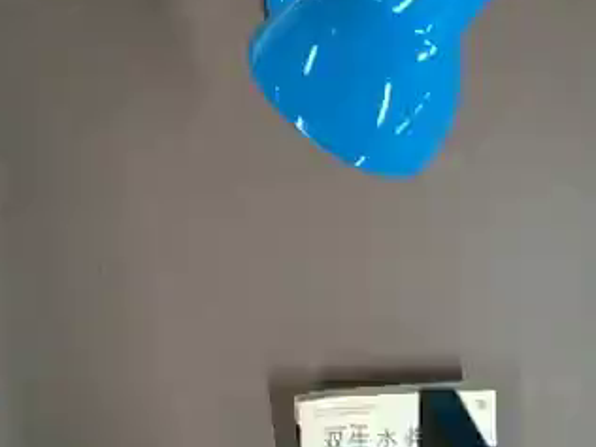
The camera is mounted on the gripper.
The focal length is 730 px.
<question>Can you tell how far the surface at [542, 297] is from the camera (inches)?</question>
<answer>26.2 inches</answer>
<question>Quick one: depth of the surface at [55, 217] (inches)?</question>
<answer>24.8 inches</answer>
<question>Judging from the image, how far is the surface at [219, 123] from the surface at [540, 363] (inches)?</question>
<answer>13.8 inches</answer>
<question>the depth at the surface at [219, 123] (inches)?</question>
<answer>25.0 inches</answer>
<question>Depth of the surface at [540, 363] from the viewer (inches)?</question>
<answer>26.3 inches</answer>
